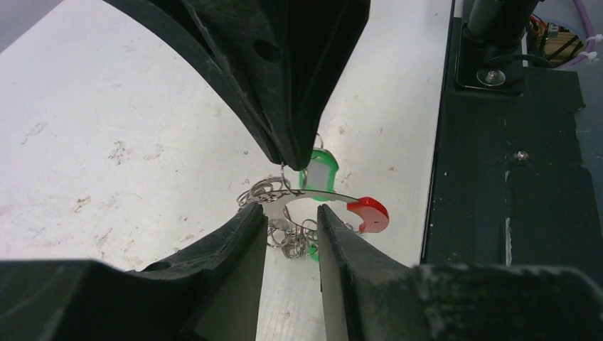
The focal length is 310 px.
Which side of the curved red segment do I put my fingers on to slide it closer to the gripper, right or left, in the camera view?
Right
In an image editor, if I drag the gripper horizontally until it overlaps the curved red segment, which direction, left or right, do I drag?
Right
